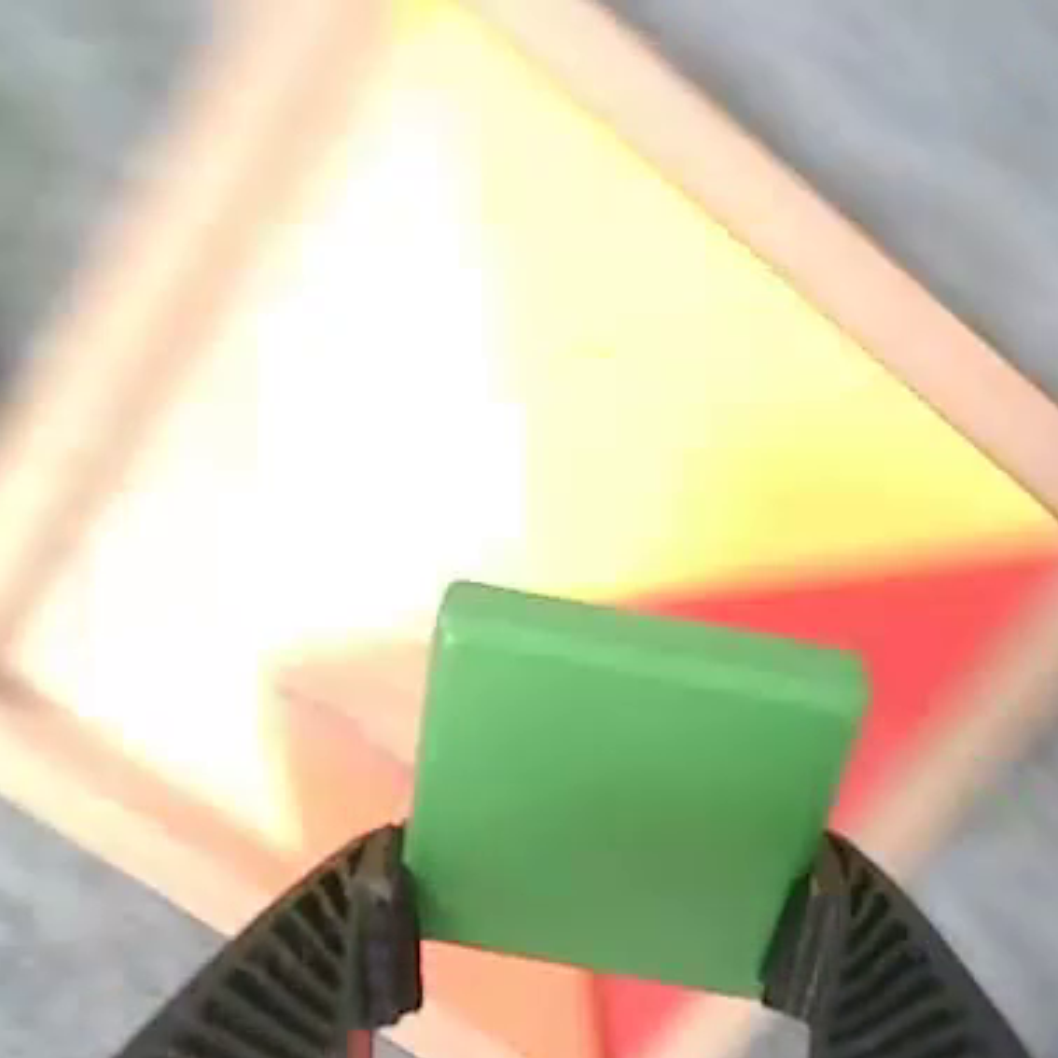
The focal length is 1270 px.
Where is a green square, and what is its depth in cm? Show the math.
Position in the image: (625, 768)
Edges: (421, 755), (820, 828)
Span in pixels = √((820 - 421)² + (828 - 755)²) = 406 px
Real span ≈ 3.7 cm
Depth = focal length × real span / span in pixels = 1270 × 3.7 / 406 = 11.6 cm
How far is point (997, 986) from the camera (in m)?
0.191
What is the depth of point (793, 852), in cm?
11.7
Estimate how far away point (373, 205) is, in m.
0.153
